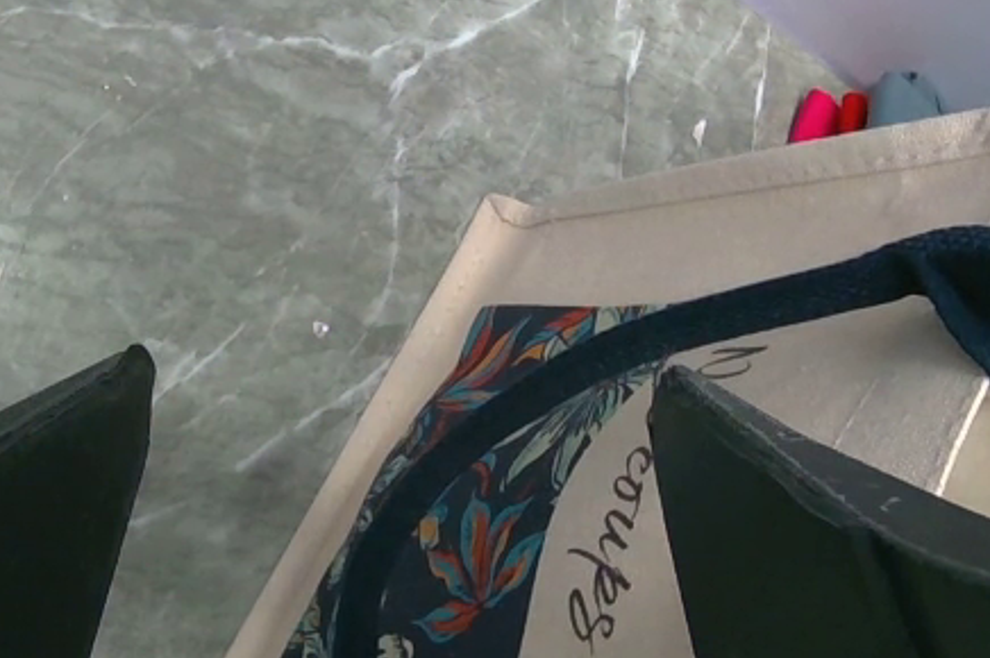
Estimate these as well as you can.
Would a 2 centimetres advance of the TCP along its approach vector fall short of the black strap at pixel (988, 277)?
yes
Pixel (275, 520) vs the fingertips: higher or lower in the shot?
lower
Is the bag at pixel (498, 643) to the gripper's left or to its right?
right
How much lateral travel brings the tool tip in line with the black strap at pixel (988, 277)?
right by 116 millimetres
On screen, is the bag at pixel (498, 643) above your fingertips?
no
